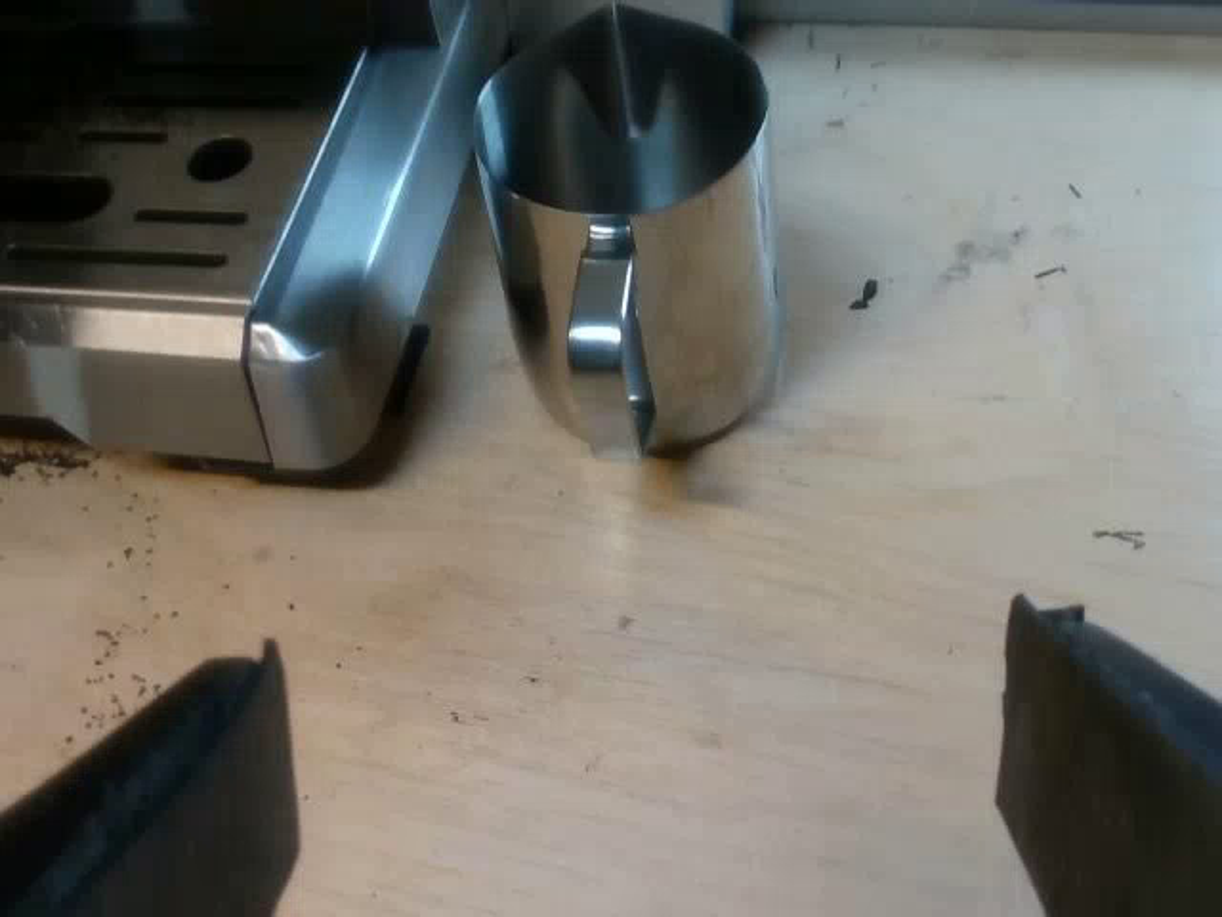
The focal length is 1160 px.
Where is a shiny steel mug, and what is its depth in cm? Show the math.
Position in the image: (621, 132)
Endpoints: (495, 236), (771, 219)
Apparent size = sqrt((771 - 495)**2 + (236 - 219)**2) = 277 px
Actual size ~ 6.9 cm
Depth = focal length * actual size / apparent size = 1160 * 6.9 / 277 = 28.9 cm
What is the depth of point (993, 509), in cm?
31.3
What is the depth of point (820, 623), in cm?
29.9
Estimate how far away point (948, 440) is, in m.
0.33
